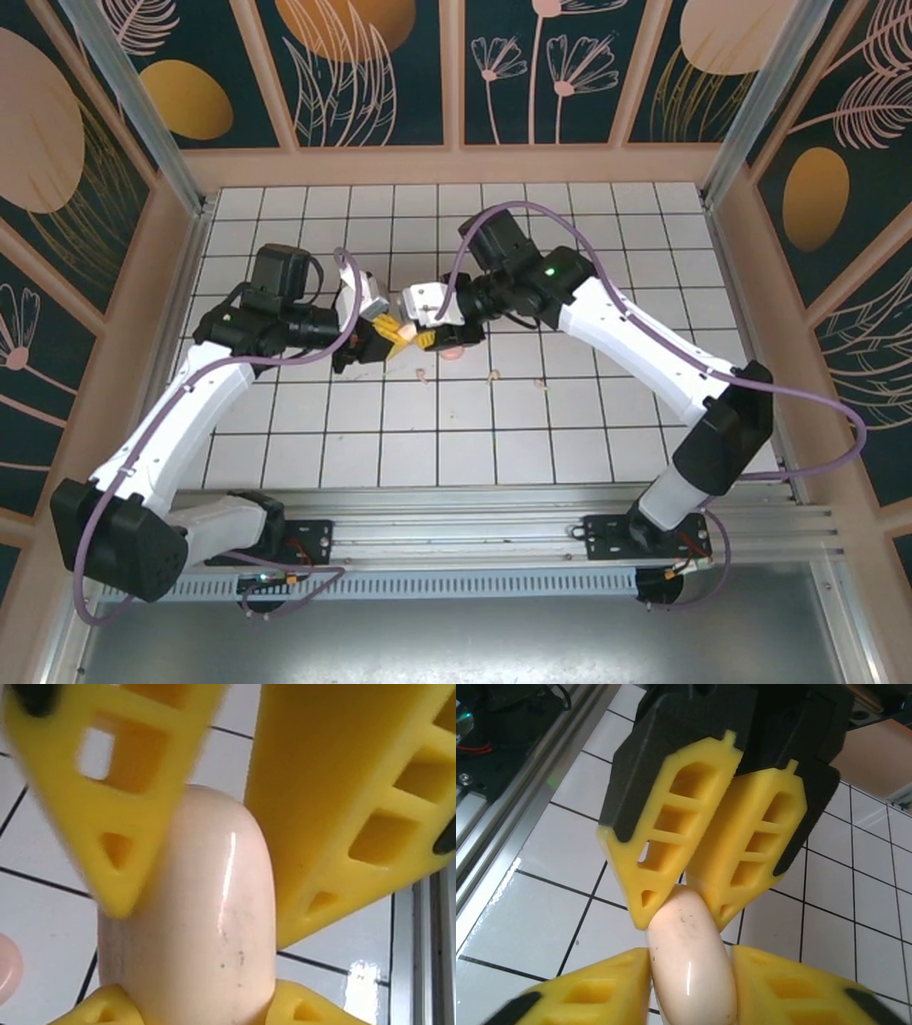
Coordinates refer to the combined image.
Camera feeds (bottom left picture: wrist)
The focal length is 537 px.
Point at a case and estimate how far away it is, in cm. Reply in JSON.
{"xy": [211, 932], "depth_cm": 8.0}
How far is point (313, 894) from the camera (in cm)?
9.0
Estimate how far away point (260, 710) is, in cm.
12.0
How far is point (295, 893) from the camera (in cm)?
9.0
